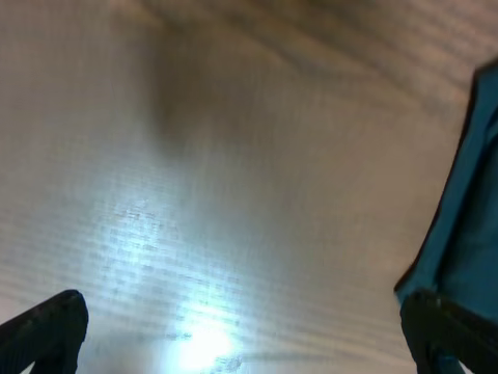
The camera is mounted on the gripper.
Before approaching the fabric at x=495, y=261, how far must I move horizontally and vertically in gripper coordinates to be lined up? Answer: 7 inches right, 3 inches down
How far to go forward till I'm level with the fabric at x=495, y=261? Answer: ~5 inches
